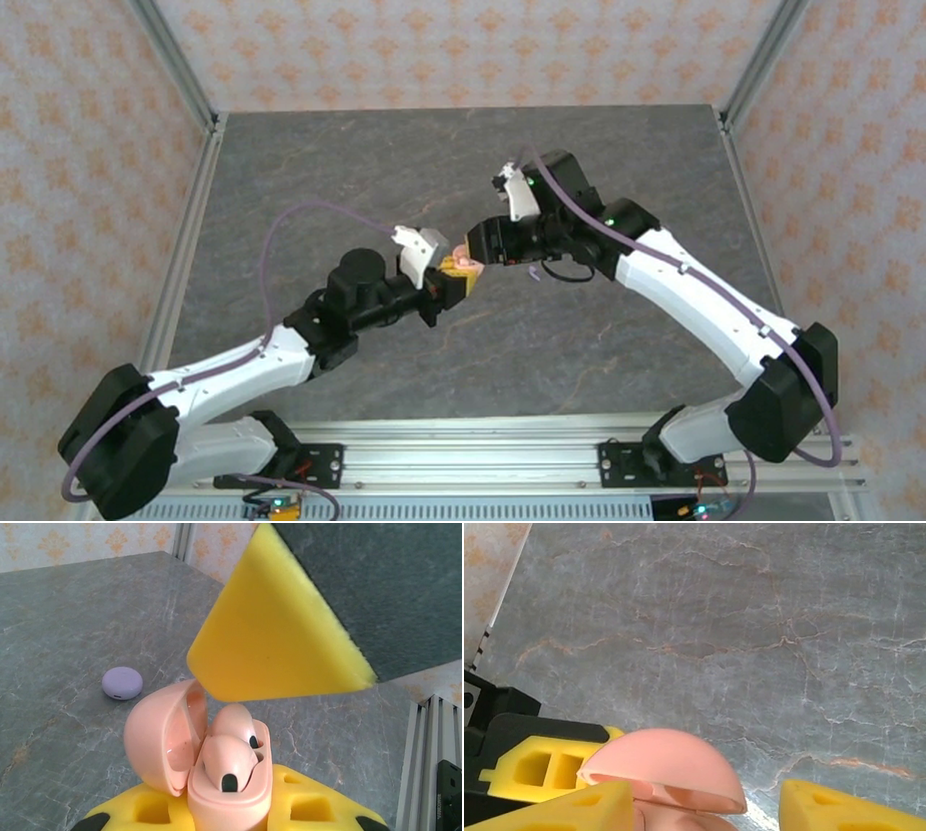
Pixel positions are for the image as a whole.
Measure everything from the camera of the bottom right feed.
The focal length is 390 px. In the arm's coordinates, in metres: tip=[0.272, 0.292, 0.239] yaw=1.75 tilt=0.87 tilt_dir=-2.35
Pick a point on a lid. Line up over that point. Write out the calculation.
Lid: pixel (665, 768)
Where the gripper would land: (723, 793)
Offset right in the image ~ -0.011 m
Offset up in the image ~ 0.006 m
Image right, in the arm's axes = (cos(yaw), sin(yaw)) = (cos(1.75), sin(1.75)) = (-0.178, 0.984)
Image up, in the arm's axes = (-sin(yaw), cos(yaw)) = (-0.984, -0.178)
Move = offset right * image right + offset up * image up = -0.011 * (-0.178, 0.984) + 0.006 * (-0.984, -0.178) = (-0.004, -0.012) m
New position = tip + move = (0.272, 0.292) + (-0.004, -0.012) = (0.268, 0.280) m
Length of the move = sqrt((-0.004)**2 + (-0.012)**2) = 0.013 m
Lined up before moving (within 0.02 m)? 0.013 < 0.02, so yes
